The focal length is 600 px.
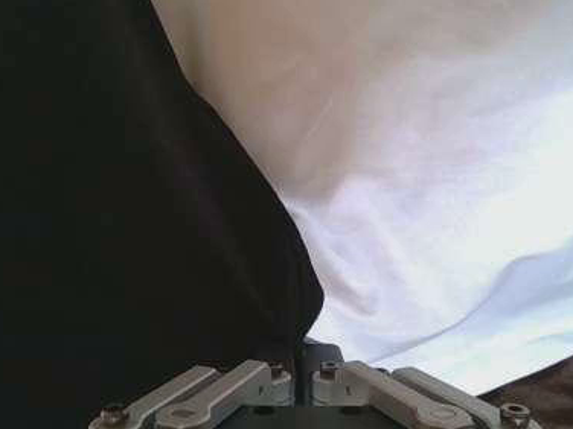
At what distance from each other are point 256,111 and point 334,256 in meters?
0.075

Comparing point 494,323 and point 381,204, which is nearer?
point 381,204

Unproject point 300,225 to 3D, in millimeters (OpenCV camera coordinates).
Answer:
(6, 5, 270)

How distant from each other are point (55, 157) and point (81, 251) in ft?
0.154

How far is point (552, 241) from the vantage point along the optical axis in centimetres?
26.9

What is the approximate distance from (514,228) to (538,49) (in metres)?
0.076

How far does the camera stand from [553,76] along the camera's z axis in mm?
248

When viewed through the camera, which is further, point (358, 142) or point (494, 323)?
point (494, 323)

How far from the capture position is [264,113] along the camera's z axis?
27.4 cm

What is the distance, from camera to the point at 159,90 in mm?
276

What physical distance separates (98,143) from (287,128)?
88mm

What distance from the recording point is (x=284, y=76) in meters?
0.274

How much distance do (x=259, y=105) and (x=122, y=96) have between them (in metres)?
0.064

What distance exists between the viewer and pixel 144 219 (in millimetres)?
266

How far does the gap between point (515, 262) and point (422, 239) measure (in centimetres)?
4.4

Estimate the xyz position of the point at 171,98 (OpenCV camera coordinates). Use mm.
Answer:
(-53, -54, 276)

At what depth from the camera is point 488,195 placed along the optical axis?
259 mm

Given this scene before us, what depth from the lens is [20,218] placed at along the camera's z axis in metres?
0.279

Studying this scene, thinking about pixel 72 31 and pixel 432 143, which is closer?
pixel 432 143

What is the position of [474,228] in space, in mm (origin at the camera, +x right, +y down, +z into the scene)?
(82, 6, 263)

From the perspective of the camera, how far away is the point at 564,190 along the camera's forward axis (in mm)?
260
